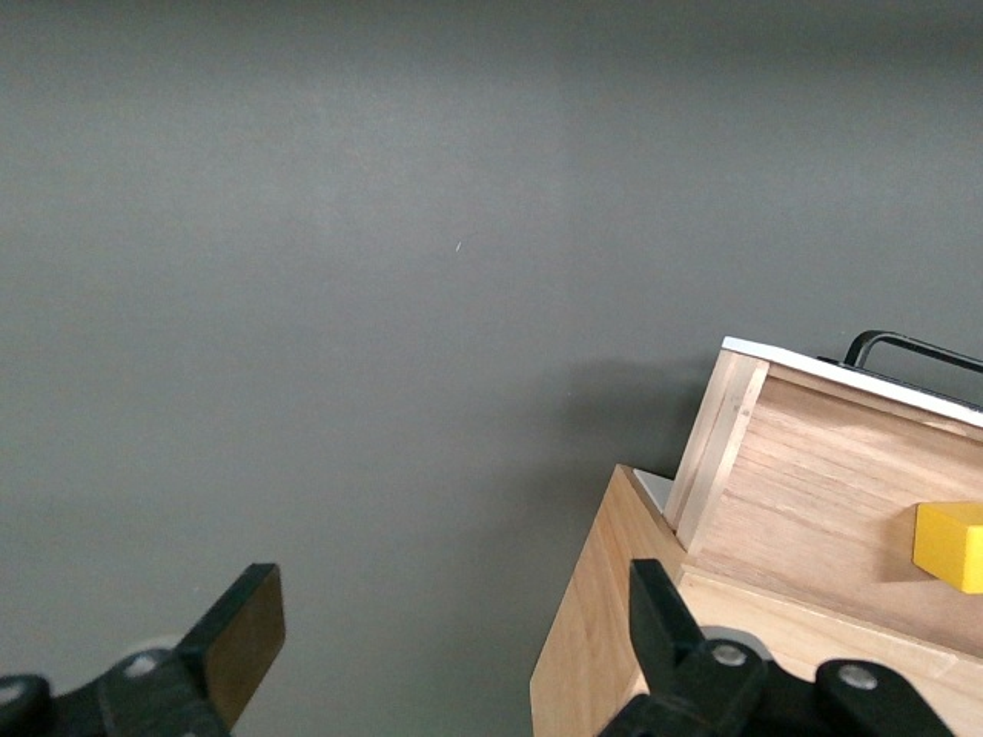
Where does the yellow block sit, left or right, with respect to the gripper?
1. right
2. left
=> 1
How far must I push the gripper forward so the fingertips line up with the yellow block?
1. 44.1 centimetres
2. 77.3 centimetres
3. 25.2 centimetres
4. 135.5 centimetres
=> 3
